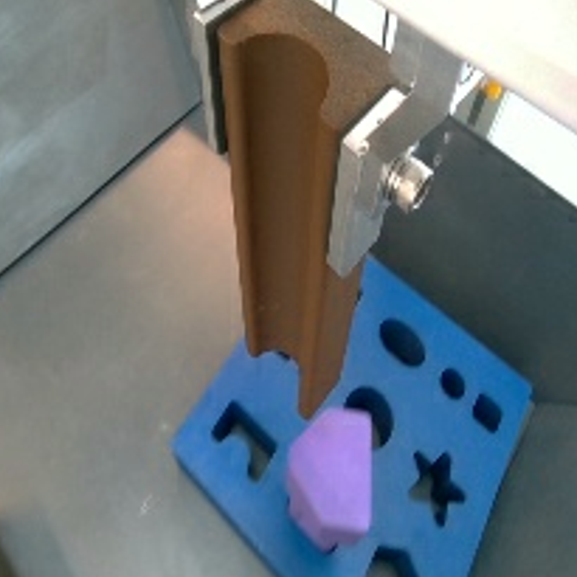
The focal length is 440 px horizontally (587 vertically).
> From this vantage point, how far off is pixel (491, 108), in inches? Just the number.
17.1
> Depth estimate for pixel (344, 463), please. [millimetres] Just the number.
267
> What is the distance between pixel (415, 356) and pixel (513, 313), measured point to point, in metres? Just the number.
0.097
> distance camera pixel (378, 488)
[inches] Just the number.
14.2
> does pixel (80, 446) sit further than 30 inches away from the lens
no
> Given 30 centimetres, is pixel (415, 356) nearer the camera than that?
no
